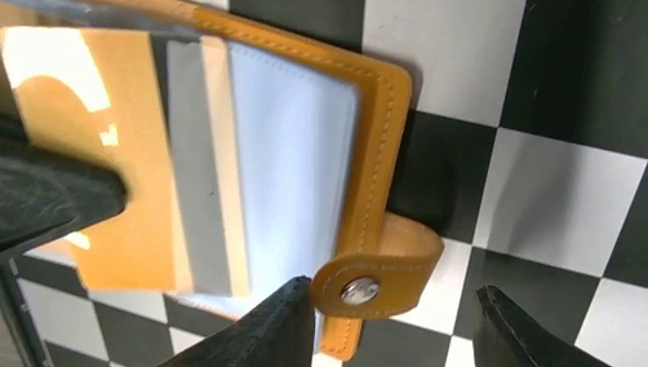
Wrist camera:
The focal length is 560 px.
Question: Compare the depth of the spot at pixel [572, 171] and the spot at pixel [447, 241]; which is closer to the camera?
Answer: The closer one is the spot at pixel [572, 171].

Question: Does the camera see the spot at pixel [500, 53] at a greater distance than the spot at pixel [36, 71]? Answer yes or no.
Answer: no

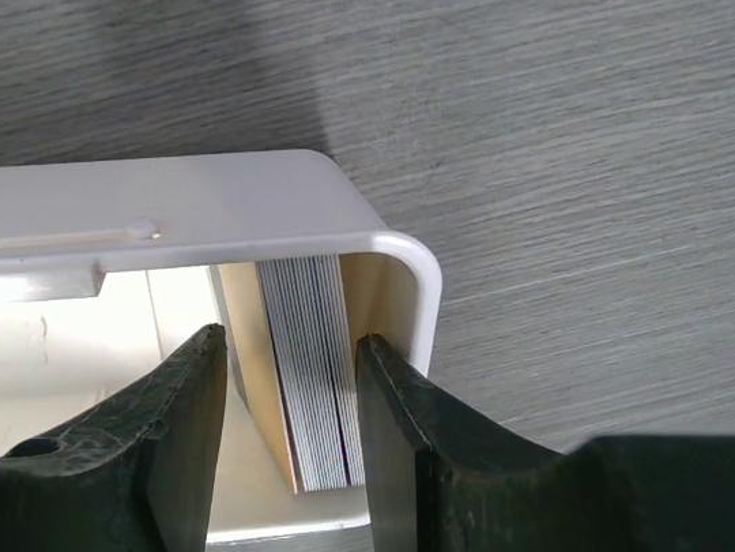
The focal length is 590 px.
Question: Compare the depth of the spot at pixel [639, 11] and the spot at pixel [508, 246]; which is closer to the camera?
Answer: The closer one is the spot at pixel [639, 11].

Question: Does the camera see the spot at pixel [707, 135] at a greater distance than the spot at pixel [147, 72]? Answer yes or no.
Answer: yes

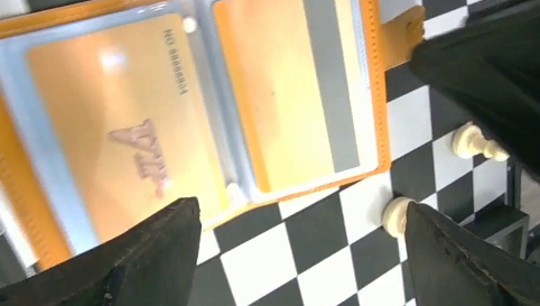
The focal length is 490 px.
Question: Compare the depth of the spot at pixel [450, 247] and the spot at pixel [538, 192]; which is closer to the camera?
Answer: The closer one is the spot at pixel [450, 247].

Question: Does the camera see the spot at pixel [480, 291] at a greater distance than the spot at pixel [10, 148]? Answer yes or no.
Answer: no

